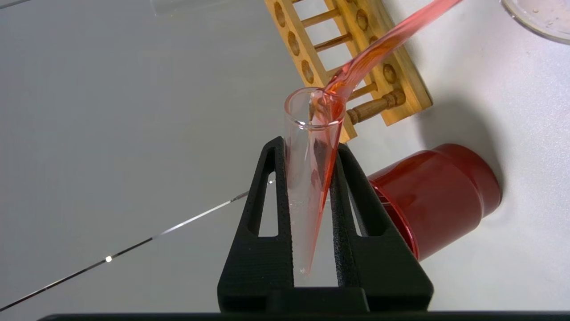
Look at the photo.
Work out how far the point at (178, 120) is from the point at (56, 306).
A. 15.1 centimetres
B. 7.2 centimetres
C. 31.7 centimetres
C
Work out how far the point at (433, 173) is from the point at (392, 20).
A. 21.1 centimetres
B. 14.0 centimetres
B
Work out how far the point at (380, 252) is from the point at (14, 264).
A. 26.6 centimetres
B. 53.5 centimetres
B
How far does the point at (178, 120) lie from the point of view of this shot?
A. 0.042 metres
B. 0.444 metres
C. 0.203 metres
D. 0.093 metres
B
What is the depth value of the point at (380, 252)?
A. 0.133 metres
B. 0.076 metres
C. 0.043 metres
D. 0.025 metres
B
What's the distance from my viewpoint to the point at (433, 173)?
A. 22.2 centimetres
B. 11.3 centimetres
A
